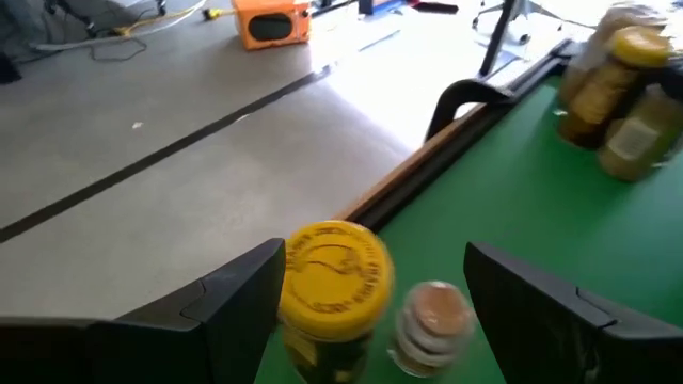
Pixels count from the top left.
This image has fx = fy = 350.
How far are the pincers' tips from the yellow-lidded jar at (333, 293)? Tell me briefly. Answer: The straight-line distance between the gripper tips and the yellow-lidded jar at (333, 293) is 0.032 m.
